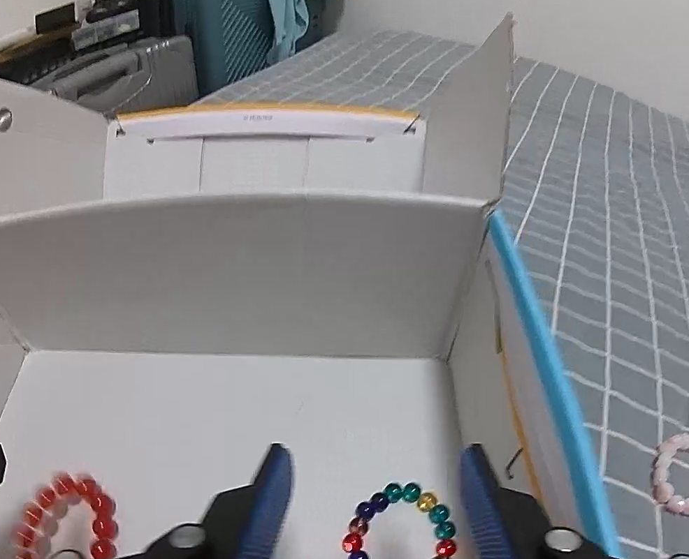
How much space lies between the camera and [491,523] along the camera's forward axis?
0.258 ft

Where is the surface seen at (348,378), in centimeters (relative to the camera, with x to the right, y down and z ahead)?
(0.2, 6.1, 26.2)

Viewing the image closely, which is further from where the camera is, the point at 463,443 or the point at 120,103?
the point at 120,103

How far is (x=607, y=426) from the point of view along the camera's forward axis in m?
0.230

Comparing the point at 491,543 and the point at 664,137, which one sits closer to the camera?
the point at 491,543

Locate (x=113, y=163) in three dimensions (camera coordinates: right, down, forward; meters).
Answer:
(-0.250, -0.134, 0.410)

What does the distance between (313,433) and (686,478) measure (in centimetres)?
25.0

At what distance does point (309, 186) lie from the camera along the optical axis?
0.420 meters

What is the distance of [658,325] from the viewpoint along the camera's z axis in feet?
1.024

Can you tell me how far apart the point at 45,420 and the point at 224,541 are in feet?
0.801

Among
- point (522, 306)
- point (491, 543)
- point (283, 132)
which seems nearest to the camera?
point (491, 543)

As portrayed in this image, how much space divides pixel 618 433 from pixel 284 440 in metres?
0.213

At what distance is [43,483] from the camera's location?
196 mm

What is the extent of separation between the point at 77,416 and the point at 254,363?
0.128m

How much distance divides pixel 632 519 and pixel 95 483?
0.313m

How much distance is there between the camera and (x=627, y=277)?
1.203ft

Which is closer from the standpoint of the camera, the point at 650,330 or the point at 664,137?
the point at 650,330

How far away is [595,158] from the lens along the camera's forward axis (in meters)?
0.614

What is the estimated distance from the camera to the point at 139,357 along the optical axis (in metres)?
0.271

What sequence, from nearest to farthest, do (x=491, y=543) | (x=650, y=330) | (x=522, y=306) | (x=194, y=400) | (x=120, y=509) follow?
(x=491, y=543) < (x=522, y=306) < (x=120, y=509) < (x=194, y=400) < (x=650, y=330)

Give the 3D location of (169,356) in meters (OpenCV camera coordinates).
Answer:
(-0.119, 0.048, 0.272)

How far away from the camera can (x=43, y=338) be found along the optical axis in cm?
26.4

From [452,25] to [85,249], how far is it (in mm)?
1072
